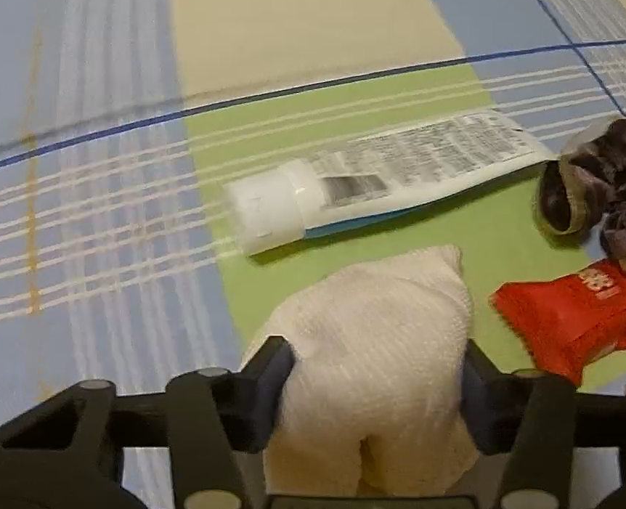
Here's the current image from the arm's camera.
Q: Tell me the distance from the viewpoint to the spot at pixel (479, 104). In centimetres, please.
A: Approx. 23.9 centimetres
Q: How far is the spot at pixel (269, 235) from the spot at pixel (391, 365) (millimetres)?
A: Approx. 76 millimetres
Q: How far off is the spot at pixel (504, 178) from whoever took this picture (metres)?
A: Approx. 0.220 metres
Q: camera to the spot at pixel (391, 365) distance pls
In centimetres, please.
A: Approx. 12.2 centimetres
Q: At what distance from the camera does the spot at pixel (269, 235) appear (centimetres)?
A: Approx. 18.3 centimetres
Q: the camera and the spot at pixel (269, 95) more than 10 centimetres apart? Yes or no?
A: Yes
